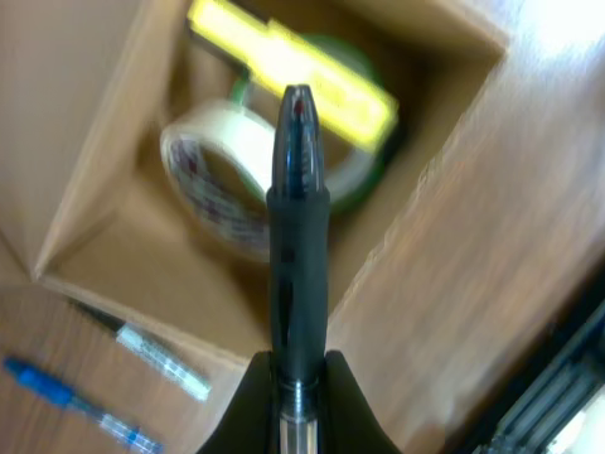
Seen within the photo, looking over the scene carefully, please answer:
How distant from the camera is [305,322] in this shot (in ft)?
0.255

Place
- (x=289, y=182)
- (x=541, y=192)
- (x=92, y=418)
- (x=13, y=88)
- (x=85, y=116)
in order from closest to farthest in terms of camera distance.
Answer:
1. (x=289, y=182)
2. (x=85, y=116)
3. (x=13, y=88)
4. (x=541, y=192)
5. (x=92, y=418)

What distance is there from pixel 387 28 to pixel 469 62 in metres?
0.065

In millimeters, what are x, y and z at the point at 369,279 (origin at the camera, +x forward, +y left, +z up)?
(308, -51, -39)

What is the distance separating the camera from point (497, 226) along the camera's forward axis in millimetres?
302

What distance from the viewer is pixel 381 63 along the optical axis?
25.7 centimetres

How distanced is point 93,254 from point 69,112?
81mm

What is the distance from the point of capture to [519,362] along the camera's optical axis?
1.134ft

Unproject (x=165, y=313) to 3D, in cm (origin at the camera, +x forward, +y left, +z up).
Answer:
(21.5, 7.2, -4.5)

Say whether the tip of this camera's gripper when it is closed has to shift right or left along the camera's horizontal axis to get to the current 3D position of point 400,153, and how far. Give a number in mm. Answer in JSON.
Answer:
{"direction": "right", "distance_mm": 52}

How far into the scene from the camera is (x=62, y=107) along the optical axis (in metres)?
0.180

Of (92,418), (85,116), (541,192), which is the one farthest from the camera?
(92,418)

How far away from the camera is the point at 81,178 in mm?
178

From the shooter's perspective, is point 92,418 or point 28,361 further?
point 92,418

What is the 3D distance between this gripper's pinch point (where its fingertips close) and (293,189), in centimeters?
4.7

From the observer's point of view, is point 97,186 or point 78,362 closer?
point 97,186

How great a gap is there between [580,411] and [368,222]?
29.0 centimetres

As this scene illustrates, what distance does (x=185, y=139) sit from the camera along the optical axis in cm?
21.3

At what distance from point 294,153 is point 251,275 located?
23.3 centimetres

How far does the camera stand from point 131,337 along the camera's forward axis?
0.304 metres

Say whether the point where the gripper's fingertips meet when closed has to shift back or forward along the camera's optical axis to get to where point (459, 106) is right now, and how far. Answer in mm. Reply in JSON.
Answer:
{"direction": "forward", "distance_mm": 85}

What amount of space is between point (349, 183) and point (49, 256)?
15.2cm

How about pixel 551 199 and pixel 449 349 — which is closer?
pixel 551 199

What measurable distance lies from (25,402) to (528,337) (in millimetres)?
410

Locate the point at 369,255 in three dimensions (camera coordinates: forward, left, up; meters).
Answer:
(0.193, -0.032, -0.013)

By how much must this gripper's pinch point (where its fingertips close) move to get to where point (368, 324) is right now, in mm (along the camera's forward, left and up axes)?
(226, -52, -43)

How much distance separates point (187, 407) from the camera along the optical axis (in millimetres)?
334
